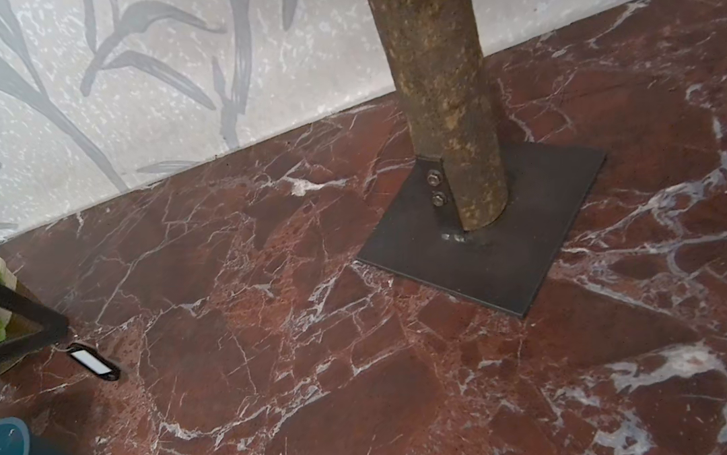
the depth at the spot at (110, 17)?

50.6 cm

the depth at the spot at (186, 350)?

40.4 cm

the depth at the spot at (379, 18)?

26.9 cm

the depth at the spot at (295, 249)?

43.6 cm

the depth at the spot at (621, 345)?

29.1 cm

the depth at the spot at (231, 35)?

52.6 cm

